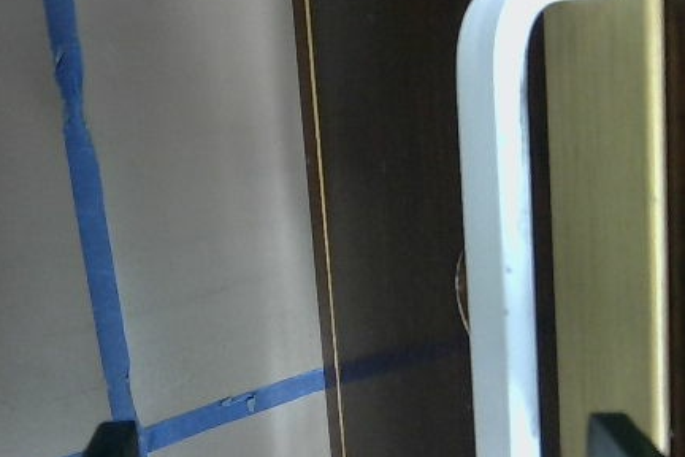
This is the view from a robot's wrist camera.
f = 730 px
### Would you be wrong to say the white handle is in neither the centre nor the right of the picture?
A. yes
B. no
A

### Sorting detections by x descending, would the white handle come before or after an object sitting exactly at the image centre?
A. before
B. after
A

